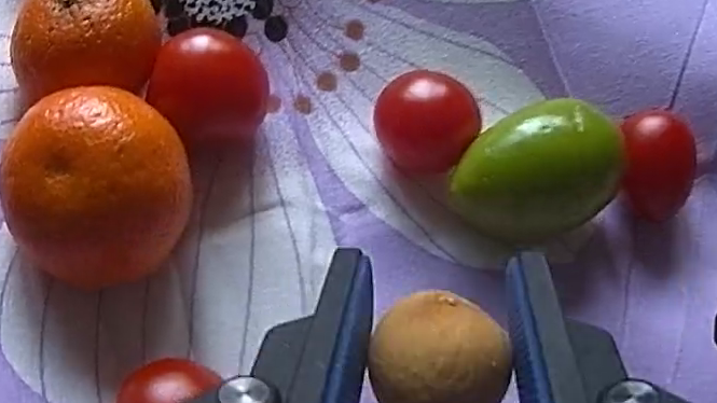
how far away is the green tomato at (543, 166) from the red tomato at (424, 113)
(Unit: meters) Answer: 0.03 m
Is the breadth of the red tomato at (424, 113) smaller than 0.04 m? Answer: yes
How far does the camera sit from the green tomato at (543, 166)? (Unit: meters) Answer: 0.15 m
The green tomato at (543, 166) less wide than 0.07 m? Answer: yes
